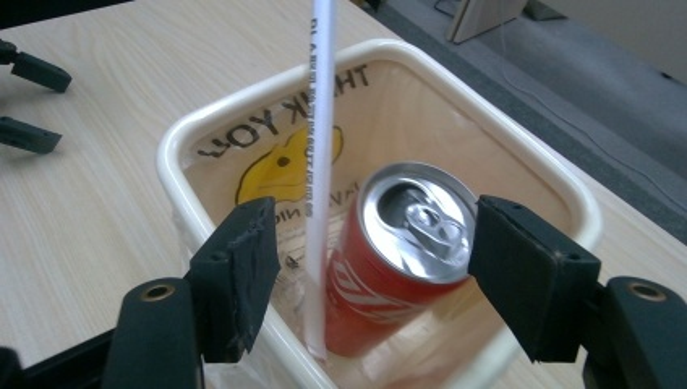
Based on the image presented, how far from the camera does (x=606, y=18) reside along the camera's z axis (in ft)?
3.950

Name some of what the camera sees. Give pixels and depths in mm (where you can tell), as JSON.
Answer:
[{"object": "bin", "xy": [174, 138], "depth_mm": 149}, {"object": "leaning ruler", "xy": [320, 162]}]

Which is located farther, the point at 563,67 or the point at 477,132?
the point at 563,67

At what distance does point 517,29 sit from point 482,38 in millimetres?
257

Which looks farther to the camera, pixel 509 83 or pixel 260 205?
pixel 509 83

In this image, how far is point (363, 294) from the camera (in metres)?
0.145

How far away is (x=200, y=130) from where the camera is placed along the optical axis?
159 millimetres

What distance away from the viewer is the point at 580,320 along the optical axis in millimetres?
70

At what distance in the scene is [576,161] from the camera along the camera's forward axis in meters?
1.344

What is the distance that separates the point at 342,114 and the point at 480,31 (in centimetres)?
181.2

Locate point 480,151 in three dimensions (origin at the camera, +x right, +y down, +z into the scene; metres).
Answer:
(0.079, -0.024, 0.201)

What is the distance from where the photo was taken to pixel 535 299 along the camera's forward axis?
0.238 feet

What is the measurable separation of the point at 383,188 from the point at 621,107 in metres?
1.920

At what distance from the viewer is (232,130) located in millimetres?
173

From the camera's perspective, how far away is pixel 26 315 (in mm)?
234

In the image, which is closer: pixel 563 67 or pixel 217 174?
pixel 217 174

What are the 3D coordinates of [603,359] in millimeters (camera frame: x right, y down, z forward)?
(47, 30, 63)

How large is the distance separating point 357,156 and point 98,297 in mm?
211
